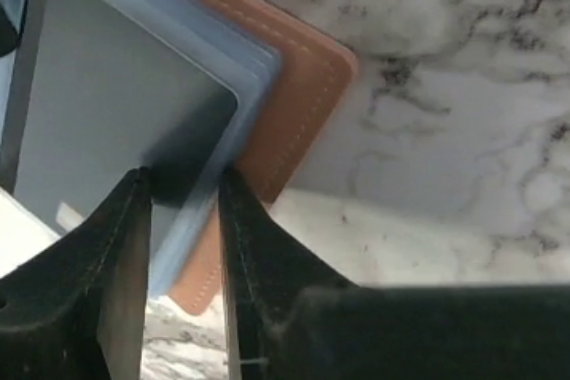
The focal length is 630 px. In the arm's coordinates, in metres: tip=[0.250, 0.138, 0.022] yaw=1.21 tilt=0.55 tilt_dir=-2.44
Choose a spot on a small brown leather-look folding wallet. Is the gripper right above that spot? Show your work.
Small brown leather-look folding wallet: pixel (320, 65)
Spot straight below the gripper: (189, 183)
Error right in the image ≈ 0.027 m
Error up in the image ≈ 0.035 m
Image right, in the arm's axes = (cos(yaw), sin(yaw)) = (cos(1.21), sin(1.21)) = (0.353, 0.936)
Image up, in the arm's axes = (-sin(yaw), cos(yaw)) = (-0.936, 0.353)
Move = error right * image right + error up * image up = 0.027 * (0.353, 0.936) + 0.035 * (-0.936, 0.353) = (-0.023, 0.038) m
New position = tip + move = (0.250, 0.138) + (-0.023, 0.038) = (0.227, 0.176) m
Length of the move = sqrt((-0.023)^2 + 0.038^2) = 0.044 m
Lined up (within 0.02 m)? 0.044 >= 0.02, so no
